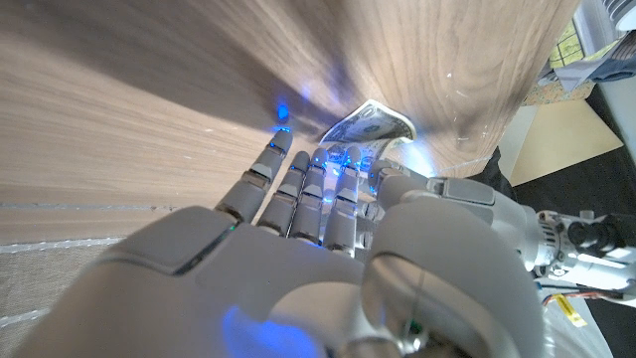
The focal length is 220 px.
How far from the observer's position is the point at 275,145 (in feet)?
0.451

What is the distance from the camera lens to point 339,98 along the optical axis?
158 mm

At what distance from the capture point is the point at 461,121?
0.237 m

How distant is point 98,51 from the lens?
9.4 cm

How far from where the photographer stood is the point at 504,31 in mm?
126

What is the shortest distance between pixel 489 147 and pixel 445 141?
0.428 ft

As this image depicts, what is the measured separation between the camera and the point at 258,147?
0.206 meters

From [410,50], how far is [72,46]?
0.515 ft

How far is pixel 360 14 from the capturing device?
0.100 meters

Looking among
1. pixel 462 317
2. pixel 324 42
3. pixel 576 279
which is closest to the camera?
pixel 462 317

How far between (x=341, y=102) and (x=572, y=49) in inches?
51.12

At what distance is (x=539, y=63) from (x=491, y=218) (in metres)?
0.123

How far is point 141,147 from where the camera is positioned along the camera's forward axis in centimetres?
16.9

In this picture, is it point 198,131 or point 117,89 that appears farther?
point 198,131

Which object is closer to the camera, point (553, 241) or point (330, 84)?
point (330, 84)

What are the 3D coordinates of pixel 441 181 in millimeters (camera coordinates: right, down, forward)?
(125, -5, 231)

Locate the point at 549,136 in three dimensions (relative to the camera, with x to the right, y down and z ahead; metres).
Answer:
(1.657, -0.338, 1.621)

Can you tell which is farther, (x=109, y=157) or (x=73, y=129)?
(x=109, y=157)

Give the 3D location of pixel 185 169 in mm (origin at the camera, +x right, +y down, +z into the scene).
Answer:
(-137, -16, 223)

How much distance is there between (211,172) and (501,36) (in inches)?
10.21

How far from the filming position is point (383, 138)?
22.8 centimetres

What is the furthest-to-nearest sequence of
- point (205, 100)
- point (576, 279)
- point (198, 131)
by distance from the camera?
point (576, 279) → point (198, 131) → point (205, 100)
